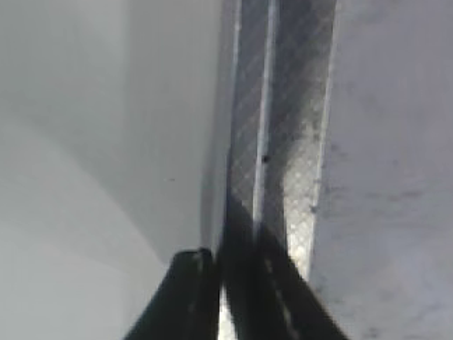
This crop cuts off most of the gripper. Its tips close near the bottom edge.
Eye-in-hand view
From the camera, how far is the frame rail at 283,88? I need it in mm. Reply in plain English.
The depth of the frame rail at 283,88 is 110 mm.
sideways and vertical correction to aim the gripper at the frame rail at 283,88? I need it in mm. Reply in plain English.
Along its own axes, the gripper should go toward the frame rail at 283,88 by 7 mm right and 41 mm up.
